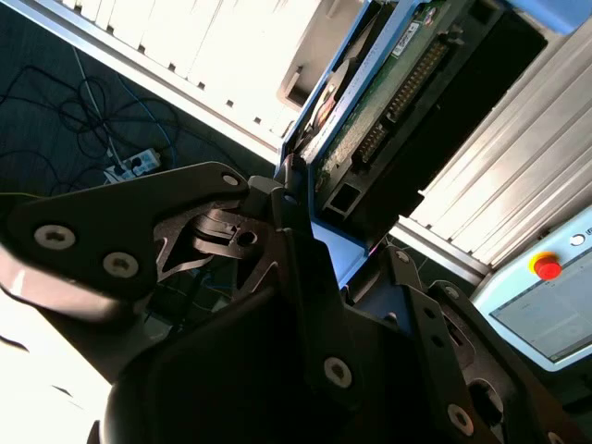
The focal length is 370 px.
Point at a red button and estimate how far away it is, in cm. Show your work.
Pixel: (548, 268)
Edge pixels: (541, 259), (554, 278)
Size in pixels = √((554 − 541)² + (278 − 259)²) = 23 px
Physical size ≈ 2.9 cm
Depth = focal length × physical size ÷ size in pixels = 370 × 2.9 ÷ 23 = 46.7 cm
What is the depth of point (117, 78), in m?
1.255
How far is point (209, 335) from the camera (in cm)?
6.7
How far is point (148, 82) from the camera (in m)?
0.448
